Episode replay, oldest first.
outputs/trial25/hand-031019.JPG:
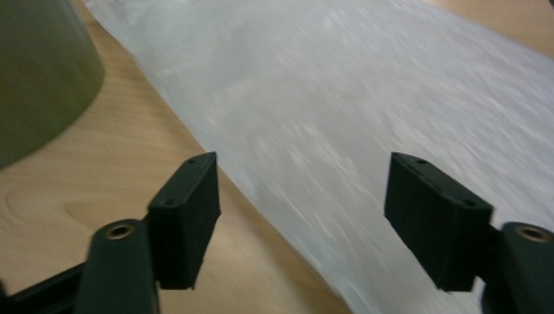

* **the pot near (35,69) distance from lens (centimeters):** 16.6
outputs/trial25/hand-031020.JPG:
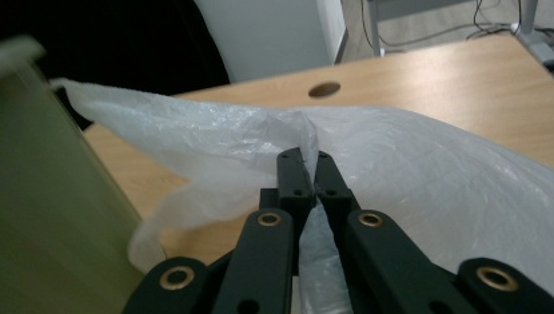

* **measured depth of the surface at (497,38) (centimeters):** 39.2
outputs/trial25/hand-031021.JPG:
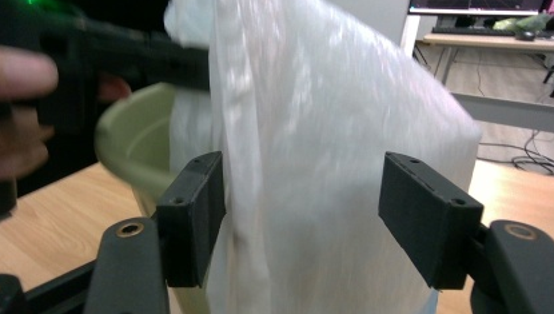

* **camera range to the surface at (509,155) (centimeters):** 184.9
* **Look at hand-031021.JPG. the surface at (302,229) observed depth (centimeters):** 14.5
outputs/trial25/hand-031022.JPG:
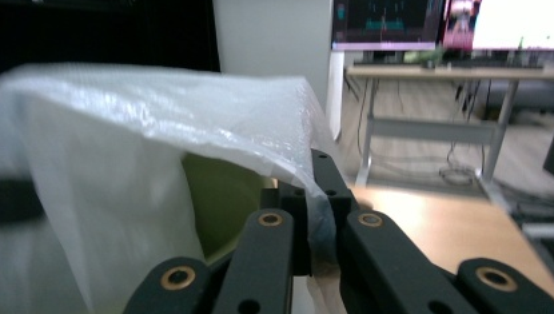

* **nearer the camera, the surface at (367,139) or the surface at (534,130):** surface at (367,139)
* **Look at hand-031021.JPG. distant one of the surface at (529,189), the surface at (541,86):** surface at (541,86)
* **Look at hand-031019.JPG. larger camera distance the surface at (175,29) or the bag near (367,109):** surface at (175,29)
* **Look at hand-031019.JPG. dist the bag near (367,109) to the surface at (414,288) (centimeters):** 10.5
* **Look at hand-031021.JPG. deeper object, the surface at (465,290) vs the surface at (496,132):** surface at (496,132)
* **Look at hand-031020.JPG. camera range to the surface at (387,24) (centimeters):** 227.3
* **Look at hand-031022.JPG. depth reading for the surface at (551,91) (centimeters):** 259.8
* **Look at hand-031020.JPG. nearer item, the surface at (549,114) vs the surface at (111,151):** surface at (549,114)
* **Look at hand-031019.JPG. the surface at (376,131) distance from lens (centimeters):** 17.6
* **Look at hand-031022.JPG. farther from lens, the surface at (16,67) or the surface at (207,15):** surface at (207,15)
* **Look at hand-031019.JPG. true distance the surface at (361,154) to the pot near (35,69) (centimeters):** 19.4
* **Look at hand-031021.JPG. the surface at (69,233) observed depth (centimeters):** 37.6
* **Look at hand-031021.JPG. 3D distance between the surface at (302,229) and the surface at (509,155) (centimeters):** 225.6
